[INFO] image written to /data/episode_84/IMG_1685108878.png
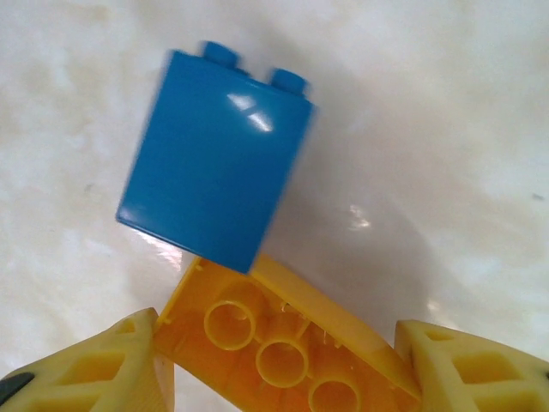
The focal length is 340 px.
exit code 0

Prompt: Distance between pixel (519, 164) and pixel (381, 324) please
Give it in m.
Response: 0.061

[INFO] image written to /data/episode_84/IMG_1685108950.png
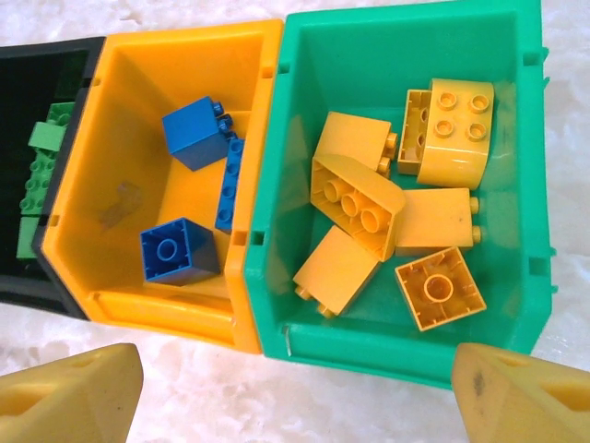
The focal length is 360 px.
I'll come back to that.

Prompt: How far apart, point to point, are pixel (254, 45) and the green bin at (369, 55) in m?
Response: 0.065

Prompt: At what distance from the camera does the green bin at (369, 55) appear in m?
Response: 0.199

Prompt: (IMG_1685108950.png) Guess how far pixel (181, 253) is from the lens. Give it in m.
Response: 0.218

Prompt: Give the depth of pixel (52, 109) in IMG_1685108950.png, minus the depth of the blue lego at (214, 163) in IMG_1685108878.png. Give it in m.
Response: 0.238

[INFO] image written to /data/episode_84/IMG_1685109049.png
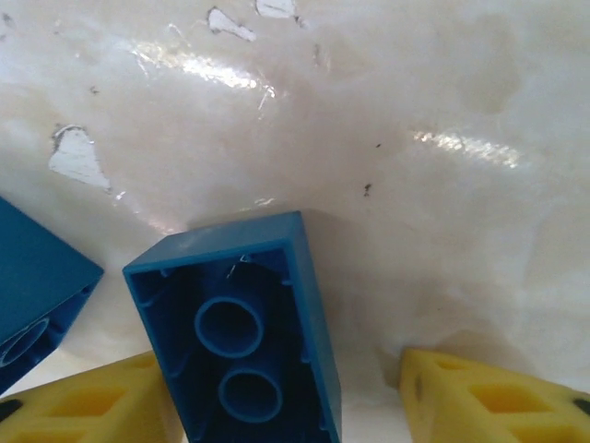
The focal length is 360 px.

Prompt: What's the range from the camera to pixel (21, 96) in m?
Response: 0.081

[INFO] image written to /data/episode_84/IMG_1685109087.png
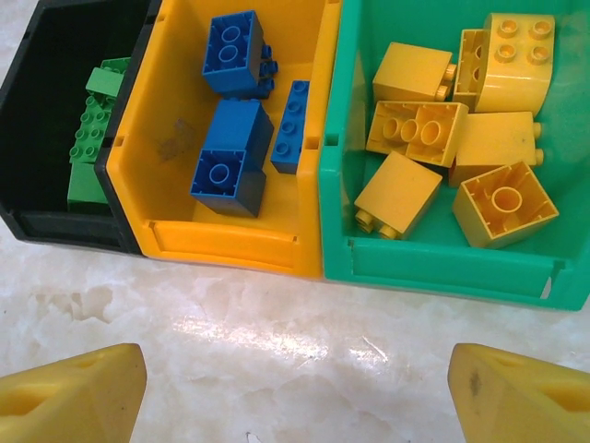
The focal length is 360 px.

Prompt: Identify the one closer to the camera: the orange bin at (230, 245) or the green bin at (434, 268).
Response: green bin

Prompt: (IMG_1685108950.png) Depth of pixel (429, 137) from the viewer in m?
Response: 0.190

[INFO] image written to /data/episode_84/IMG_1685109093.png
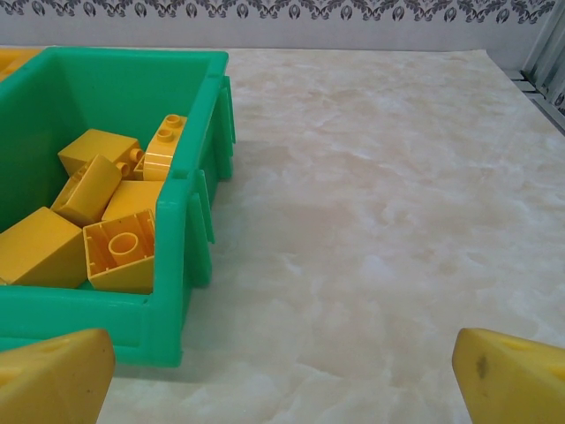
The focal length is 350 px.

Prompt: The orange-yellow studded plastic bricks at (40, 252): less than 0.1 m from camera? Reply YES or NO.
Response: NO

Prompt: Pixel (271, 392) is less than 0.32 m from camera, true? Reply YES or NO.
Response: YES

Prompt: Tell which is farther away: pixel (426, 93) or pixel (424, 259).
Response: pixel (426, 93)

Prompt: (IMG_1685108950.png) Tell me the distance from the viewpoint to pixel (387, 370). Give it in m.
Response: 0.179

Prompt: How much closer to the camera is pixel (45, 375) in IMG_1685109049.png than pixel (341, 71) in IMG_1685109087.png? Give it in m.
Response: 0.071

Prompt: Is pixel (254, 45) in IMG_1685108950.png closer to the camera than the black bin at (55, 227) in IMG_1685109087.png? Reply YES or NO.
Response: YES

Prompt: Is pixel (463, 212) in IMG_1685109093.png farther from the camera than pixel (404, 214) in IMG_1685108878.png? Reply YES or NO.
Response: YES

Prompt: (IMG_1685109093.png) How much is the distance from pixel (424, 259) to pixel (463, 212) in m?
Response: 0.055

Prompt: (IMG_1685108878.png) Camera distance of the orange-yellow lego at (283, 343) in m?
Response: 0.083

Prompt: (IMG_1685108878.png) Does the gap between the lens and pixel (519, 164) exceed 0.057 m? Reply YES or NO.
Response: YES

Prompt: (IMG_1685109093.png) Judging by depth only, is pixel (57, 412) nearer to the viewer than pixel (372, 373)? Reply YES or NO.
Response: YES

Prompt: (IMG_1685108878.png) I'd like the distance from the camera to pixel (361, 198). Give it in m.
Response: 0.099

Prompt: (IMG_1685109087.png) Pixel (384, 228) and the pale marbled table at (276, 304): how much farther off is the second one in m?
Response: 0.040

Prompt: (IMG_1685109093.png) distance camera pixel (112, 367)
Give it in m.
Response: 0.094

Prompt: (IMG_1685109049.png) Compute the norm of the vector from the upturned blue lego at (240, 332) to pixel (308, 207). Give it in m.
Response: 0.031

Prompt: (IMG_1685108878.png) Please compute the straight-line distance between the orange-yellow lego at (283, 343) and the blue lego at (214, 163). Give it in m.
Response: 0.047

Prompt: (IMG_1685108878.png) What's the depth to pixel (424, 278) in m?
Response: 0.101

